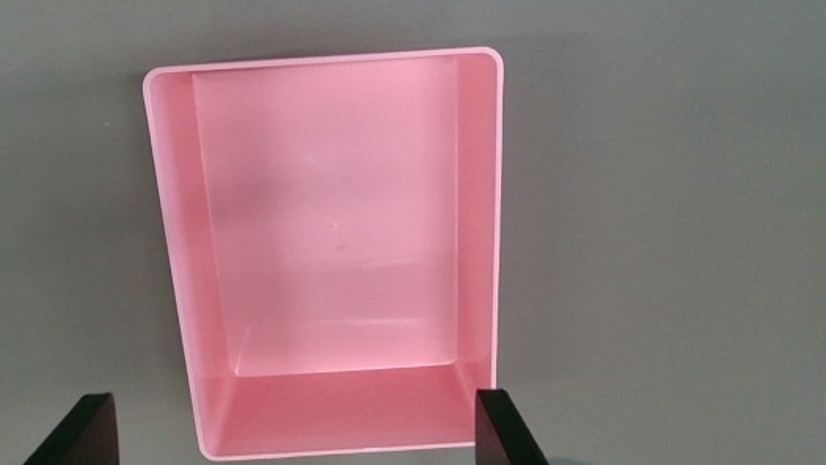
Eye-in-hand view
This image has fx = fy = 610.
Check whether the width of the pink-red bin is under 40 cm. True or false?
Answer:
true
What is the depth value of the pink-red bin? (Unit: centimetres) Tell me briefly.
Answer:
I'd say 53.7 cm.
